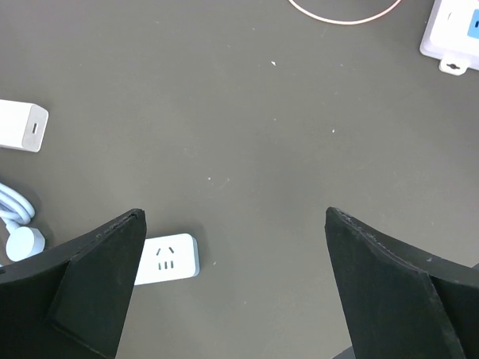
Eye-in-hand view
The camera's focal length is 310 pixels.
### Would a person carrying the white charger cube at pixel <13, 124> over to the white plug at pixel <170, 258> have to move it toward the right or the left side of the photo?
right

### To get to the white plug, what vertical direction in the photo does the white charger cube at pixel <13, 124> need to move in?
down

